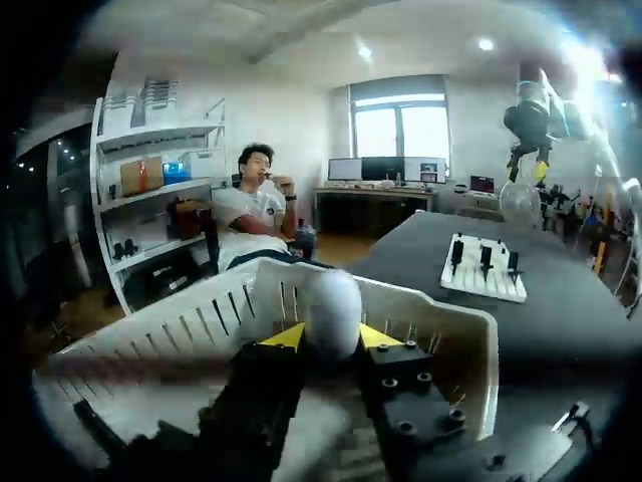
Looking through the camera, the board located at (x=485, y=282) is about 0.270 metres away.
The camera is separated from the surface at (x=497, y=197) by 1.819 metres.
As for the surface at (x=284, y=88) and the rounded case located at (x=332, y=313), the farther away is the surface at (x=284, y=88).
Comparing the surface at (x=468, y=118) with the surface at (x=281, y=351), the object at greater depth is the surface at (x=468, y=118).
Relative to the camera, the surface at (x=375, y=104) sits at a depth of 2.816 metres.
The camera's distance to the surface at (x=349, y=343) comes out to 0.089 metres.
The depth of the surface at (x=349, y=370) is 0.090 metres.
